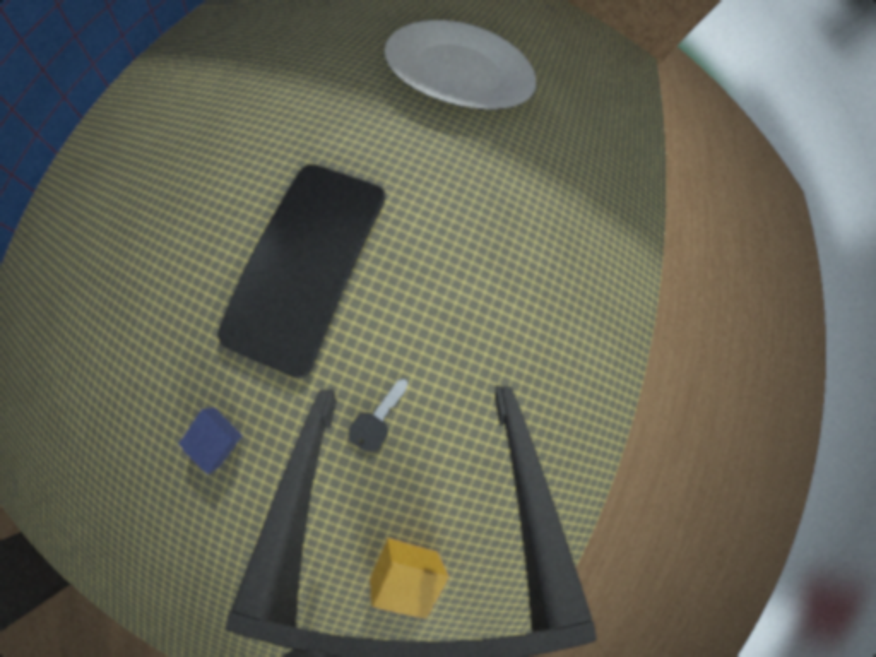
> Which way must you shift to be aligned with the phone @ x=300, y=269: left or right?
left
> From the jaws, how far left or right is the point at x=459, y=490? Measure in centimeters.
right by 2.4 cm
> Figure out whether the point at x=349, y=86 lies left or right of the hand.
left
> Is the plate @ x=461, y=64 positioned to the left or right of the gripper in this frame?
right
